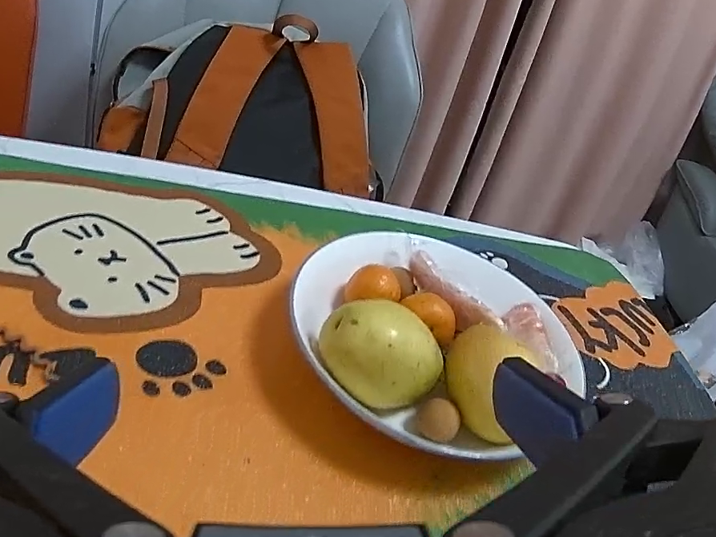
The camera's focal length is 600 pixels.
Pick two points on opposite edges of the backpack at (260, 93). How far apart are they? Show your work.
Real size ≈ 35.2 cm
Edges: (118, 67), (366, 113)
Size in pixels = √((366 - 118)² + (113 - 67)²) = 252 px
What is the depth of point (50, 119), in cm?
108.2
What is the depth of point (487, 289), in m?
0.45
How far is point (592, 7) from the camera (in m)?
1.51
